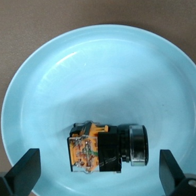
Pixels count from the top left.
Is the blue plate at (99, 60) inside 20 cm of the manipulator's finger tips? yes
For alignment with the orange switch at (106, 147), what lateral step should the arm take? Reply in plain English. Just about 0.6 cm right.
